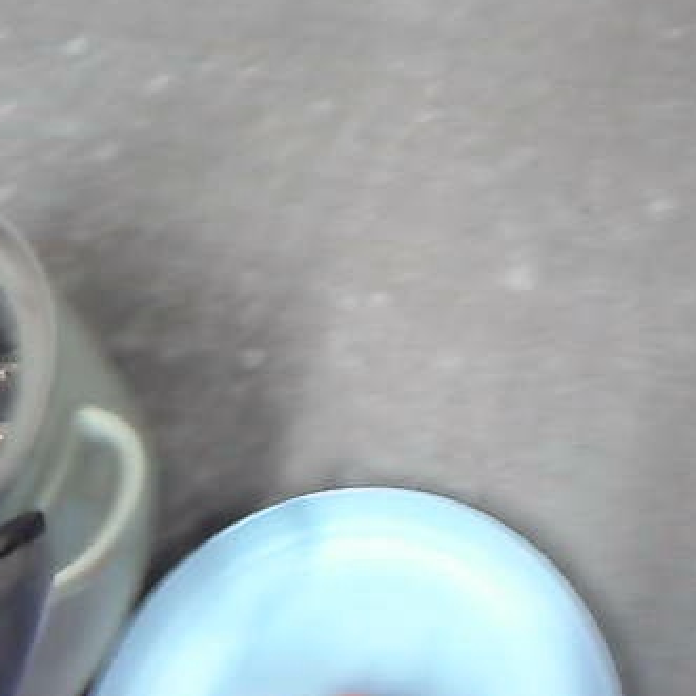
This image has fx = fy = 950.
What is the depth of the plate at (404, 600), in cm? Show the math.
Real size ≈ 19.5 cm
Edges: (106, 674), (615, 674)
Size in the image = 615 - 106 = 509 px
Distance from the camera = focal length · real size / size in the image = 950 · 19.5 / 509 = 36.4 cm
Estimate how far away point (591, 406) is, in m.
0.443
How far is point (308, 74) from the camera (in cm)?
60.9
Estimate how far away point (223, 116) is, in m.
0.595
